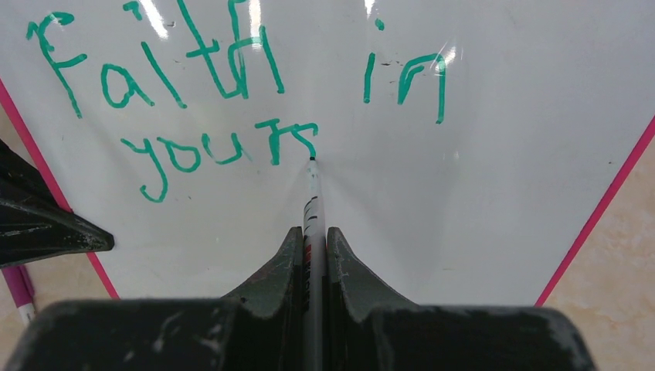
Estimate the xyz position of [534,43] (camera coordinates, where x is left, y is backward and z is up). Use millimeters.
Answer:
(-95, -152, 66)

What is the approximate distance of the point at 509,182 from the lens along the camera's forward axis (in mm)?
196

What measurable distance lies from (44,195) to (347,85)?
206 mm

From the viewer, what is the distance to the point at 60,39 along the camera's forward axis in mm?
155

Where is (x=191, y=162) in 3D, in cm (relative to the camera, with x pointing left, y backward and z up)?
(7.9, -19.4, 1.5)

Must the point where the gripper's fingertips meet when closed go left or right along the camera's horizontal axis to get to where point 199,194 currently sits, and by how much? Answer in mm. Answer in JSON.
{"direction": "left", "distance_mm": 76}

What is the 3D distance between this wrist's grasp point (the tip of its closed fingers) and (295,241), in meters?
0.04

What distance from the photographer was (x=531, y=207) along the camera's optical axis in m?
0.21

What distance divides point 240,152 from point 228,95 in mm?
33

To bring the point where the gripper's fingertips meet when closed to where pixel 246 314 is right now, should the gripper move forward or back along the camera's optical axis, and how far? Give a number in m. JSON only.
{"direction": "back", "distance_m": 0.115}

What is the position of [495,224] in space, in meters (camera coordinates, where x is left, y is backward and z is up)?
(-0.109, -0.216, -0.024)

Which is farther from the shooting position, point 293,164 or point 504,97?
point 293,164

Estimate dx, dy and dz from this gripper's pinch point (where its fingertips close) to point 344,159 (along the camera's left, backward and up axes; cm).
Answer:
(-1.4, -4.1, 3.7)

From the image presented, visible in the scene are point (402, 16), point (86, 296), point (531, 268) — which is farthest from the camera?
point (86, 296)

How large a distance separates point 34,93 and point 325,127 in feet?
0.50

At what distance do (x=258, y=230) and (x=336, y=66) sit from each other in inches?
4.68

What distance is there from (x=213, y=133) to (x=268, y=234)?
7.9cm

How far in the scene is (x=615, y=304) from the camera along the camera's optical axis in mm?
326

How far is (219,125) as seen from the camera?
0.18 m

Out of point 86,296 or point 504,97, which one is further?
point 86,296

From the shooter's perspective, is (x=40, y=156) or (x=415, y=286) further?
(x=415, y=286)

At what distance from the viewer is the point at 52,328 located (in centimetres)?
3.2

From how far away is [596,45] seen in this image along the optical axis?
0.15m

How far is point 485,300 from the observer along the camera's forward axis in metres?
0.26

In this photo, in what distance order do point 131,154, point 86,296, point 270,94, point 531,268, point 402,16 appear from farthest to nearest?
point 86,296 → point 531,268 → point 131,154 → point 270,94 → point 402,16

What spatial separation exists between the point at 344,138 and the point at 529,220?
0.13 m

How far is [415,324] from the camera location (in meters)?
0.03
